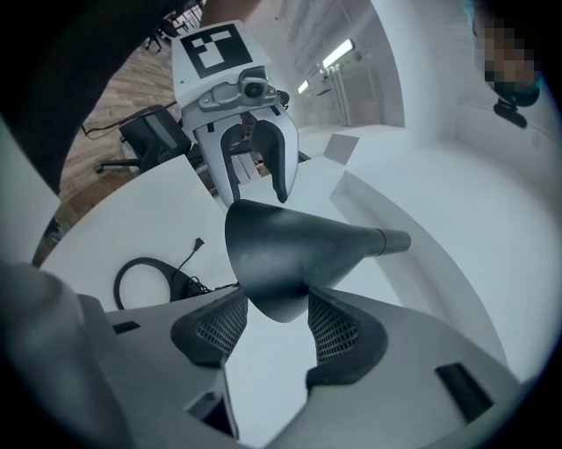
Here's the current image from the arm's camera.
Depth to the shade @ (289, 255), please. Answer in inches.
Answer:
4.3in
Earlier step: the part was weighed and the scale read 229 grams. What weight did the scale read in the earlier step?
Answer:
229 grams
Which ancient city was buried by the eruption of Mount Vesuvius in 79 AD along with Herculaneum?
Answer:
Pompeii was buried along with Herculaneum.
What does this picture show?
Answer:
A wrist-camera view of a gripper holding a dark cone-shaped object above a white work surface, with another robotic gripper facing it.
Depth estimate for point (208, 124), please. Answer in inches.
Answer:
4.0in
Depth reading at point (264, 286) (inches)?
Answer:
4.0in
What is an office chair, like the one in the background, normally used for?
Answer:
Sitting at a desk
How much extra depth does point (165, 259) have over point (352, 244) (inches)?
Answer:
4.6in
